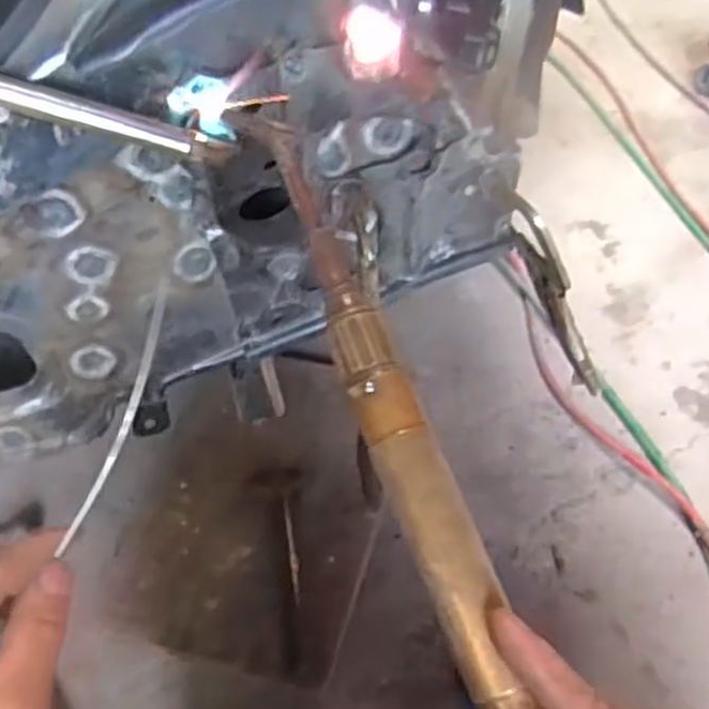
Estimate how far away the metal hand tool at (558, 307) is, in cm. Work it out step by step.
Edges: (512, 193), (601, 390)
Actual size across the line of sight ≈ 18.2 cm
Size in pixels = √((601 - 512)² + (390 - 193)²) = 216 px
Focal length ≈ 780 px
Distance from the camera = focal length × actual size / size in pixels = 780 × 18.2 / 216 = 65.7 cm
